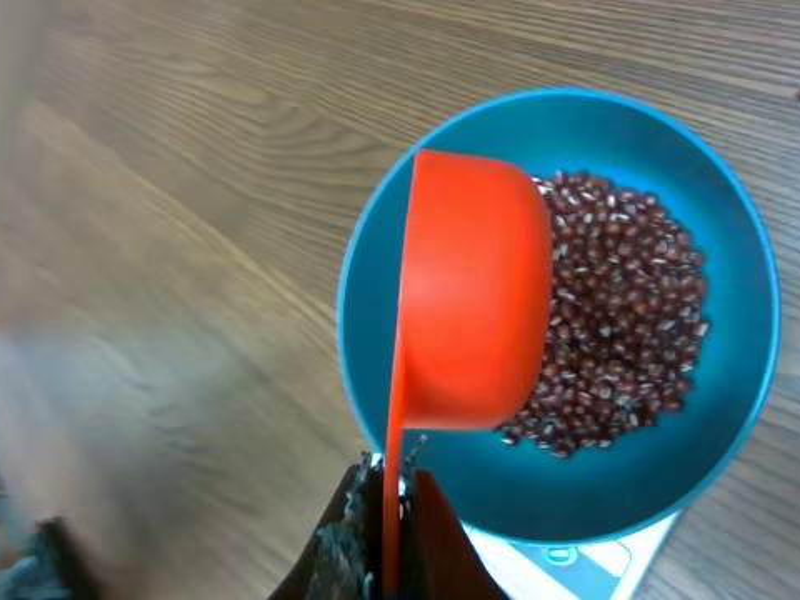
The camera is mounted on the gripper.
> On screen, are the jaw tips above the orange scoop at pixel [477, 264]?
no
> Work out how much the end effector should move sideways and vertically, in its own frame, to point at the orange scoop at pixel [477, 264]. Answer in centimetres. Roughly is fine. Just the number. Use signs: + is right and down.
1, -4
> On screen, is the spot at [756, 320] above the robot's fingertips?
yes
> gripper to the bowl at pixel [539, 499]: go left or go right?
right
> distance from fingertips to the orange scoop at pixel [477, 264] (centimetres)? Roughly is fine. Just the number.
4
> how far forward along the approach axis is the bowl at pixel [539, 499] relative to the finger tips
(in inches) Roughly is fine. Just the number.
4
